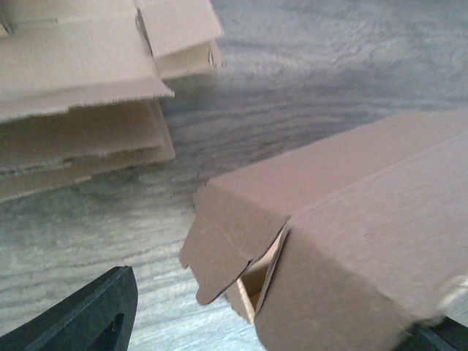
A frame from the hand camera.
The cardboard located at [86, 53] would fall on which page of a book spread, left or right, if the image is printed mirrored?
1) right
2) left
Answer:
1
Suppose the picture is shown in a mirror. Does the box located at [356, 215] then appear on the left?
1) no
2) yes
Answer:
2
